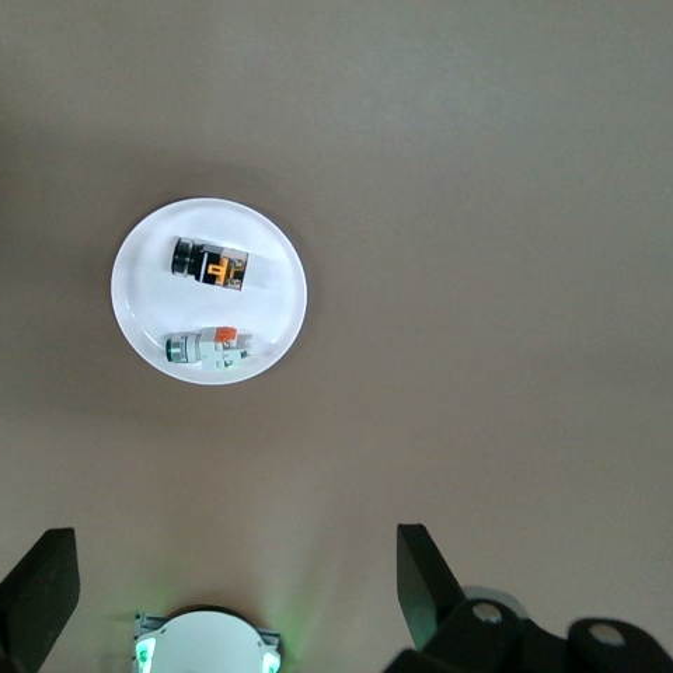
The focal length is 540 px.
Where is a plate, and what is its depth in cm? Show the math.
Position in the image: (159, 304)
Edges: (111, 291), (306, 291)
Apparent size = 306 − 111 = 195 px
Physical size ≈ 18.5 cm
Depth = focal length × physical size ÷ apparent size = 540 × 18.5 ÷ 195 = 51.2 cm
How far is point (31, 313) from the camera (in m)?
0.539
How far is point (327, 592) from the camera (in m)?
0.677
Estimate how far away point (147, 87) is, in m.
0.462
